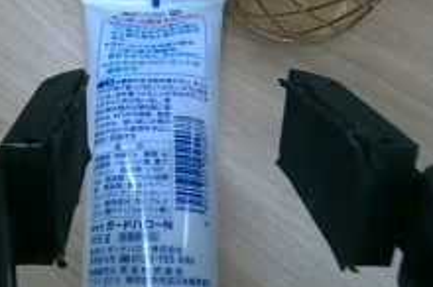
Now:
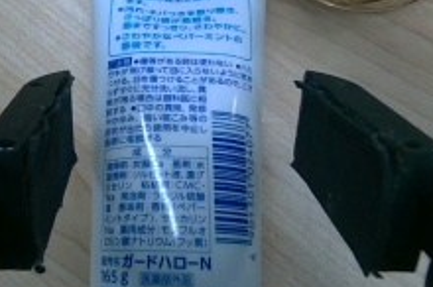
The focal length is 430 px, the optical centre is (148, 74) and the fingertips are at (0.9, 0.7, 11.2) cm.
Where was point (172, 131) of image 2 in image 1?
[144, 130]
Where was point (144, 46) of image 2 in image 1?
[124, 70]
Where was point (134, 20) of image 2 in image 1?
[117, 52]
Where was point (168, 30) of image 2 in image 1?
[142, 58]
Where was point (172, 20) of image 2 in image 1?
[146, 51]
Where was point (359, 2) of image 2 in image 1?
[295, 35]
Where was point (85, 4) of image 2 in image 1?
[81, 43]
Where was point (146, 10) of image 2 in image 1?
[126, 45]
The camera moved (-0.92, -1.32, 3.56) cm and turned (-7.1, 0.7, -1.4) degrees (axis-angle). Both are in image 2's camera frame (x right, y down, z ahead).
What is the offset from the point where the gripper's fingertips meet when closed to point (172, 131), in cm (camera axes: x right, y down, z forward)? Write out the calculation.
In image 1: (144, 130)
Lens distortion: small
With the camera's turn undone = (144, 130) rotated by (7.1, -0.7, 1.4) degrees = (138, 76)
Shift in y = 76 - 131 = -55 px
Pixels from centre = 76 - 74 = 2 px
Depth = (focal length * move down - pixels from centre * move ahead) / shift = (430 * (-1.32) - 2 * 3.56) / (-55) = (-567.6 - 7.12) / (-55) = -574.72 / (-55) = 10.4 cm
Right of the camera = (x - centre x) * depth / focal length = (172 - 148) * 10.4 / 430 = 0.6 cm
Down from the camera = (y - centre y) * depth / focal length = (131 - 74) * 10.4 / 430 = 1.4 cm
From the fingertips = (right, down, depth) - fingertips = (0.6, 1.4, 10.4) - (0.9, 0.7, 11.2) = (-0.3, 0.7, -0.8) cm
Between the fingers? yes
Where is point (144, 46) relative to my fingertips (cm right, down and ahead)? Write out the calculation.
In image 1: (124, 70)
Lens distortion: small
With the camera's turn undone = (124, 70) rotated by (7.1, -0.7, 1.4) degrees = (119, 16)
Shift in y = 16 - 46 = -30 px
Pixels from centre = 16 - 74 = -58 px
Depth = (focal length * move down - pixels from centre * move ahead) / shift = (430 * (-1.32) - (-58) * 3.56) / (-30) = (-567.6 - (-206.48)) / (-30) = -361.12 / (-30) = 12.0 cm
Right of the camera = (x - centre x) * depth / focal length = (144 - 148) * 12.0 / 430 = -0.1 cm
Down from the camera = (y - centre y) * depth / focal length = (46 - 74) * 12.0 / 430 = -0.8 cm
From the fingertips = (right, down, depth) - fingertips = (-0.1, -0.8, 12.0) - (0.9, 0.7, 11.2) = (-1.0, -1.5, 0.8) cm
Between the fingers? maybe
